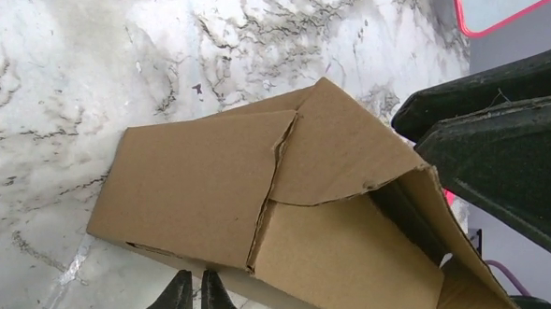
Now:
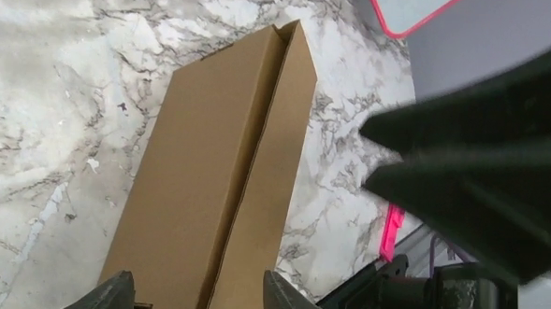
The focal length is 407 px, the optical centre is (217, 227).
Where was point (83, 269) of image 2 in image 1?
[137, 291]
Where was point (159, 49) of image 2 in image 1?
[243, 20]
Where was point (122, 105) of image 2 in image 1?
[197, 88]
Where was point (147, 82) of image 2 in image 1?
[226, 61]
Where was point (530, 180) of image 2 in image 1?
out of view
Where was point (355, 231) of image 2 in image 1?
hidden
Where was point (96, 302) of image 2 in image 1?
on the gripper
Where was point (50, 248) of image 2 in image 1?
[102, 265]
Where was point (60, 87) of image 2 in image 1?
[131, 57]
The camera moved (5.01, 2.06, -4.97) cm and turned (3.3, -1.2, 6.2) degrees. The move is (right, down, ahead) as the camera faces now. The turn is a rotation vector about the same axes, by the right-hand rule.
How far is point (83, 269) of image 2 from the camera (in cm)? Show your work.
Match in image 1: (137, 291)
Lens distortion: small
Corrected for the turn = (137, 291) rotated by (-3.3, 1.2, -6.2) degrees = (154, 323)
Disparity in x = 154 - 83 = 71 px
Pixels from centre = 154 - 217 = -63 px
Depth = (focal length * move right - pixels from centre * move ahead) / disparity = (407 * 5.01 - (-63) * (-4.97)) / 71 = (2039.07 - 313.11) / 71 = 1725.96 / 71 = 24.3 cm
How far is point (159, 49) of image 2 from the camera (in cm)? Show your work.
Match in image 1: (243, 20)
Lens distortion: small
Corrected for the turn = (243, 20) rotated by (-3.3, 1.2, -6.2) degrees = (230, 46)
Disparity in x = 230 - 159 = 71 px
Pixels from centre = 230 - 217 = 13 px
Depth = (focal length * move right - pixels from centre * move ahead) / disparity = (407 * 5.01 - 13 * (-4.97)) / 71 = (2039.07 - (-64.61)) / 71 = 2103.68 / 71 = 29.6 cm
